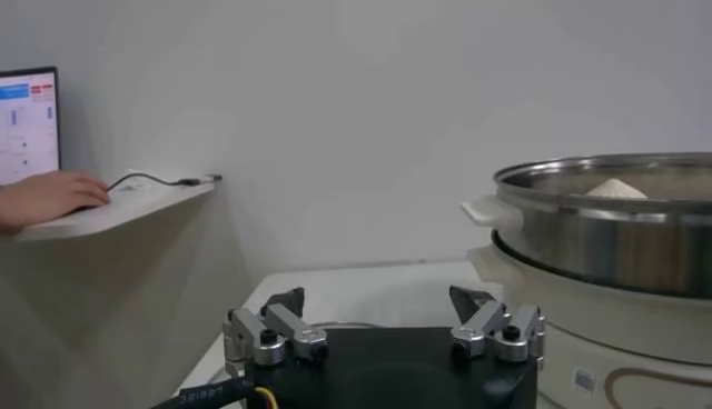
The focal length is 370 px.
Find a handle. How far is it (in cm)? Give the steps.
Position in the image: (495, 215)
Edges: (465, 212), (521, 212)
Apparent size = 521 − 465 = 56 px
Physical size ≈ 5.4 cm
Depth = focal length × physical size ÷ apparent size = 370 × 5.4 ÷ 56 = 35.7 cm
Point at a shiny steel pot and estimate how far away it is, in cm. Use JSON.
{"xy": [621, 243], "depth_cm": 27.3}
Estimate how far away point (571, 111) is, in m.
0.69
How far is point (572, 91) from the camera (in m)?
0.68
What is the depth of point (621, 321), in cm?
28.5
